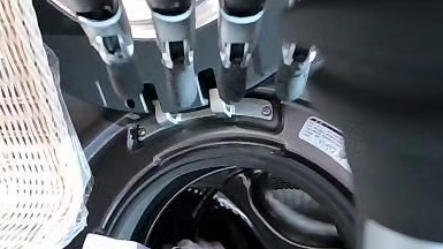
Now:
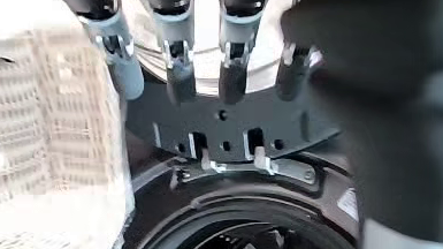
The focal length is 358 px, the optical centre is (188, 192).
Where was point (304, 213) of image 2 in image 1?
[267, 151]
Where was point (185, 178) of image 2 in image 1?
[141, 135]
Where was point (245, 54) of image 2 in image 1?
on the gripper
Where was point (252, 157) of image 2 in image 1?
[207, 101]
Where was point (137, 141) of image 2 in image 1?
[80, 104]
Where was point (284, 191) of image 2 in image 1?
[245, 132]
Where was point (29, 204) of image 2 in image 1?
out of view
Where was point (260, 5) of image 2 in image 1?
on the gripper
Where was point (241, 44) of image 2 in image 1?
on the gripper
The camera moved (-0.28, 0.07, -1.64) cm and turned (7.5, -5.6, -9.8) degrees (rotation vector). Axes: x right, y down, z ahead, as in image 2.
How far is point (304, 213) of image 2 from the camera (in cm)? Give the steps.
Match in image 1: (267, 151)
Lens distortion: small
Without the rotation = (267, 151) rotated by (-7.5, 5.6, 9.8) degrees = (306, 215)
Disparity in x = 306 - 304 = 2 px, too small to triangulate
Depth ≈ 38.4 cm
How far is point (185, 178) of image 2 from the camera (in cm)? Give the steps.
Match in image 1: (141, 135)
Lens distortion: small
Without the rotation = (141, 135) rotated by (-7.5, 5.6, 9.8) degrees = (183, 178)
Disparity in x = 183 - 185 = -2 px, too small to triangulate
Depth ≈ 46.1 cm
